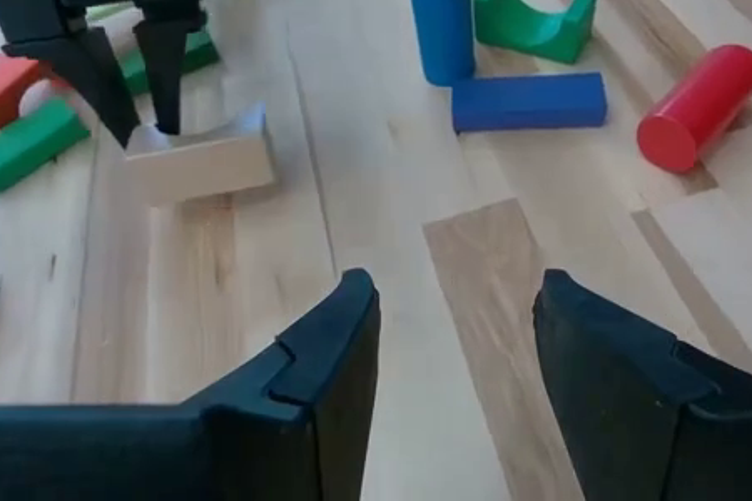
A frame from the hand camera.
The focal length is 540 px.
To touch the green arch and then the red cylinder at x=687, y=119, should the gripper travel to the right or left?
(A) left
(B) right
(B)

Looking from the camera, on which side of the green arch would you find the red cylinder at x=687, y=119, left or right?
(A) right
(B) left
(A)

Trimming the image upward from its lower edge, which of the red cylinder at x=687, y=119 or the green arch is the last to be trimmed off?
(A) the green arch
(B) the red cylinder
(A)

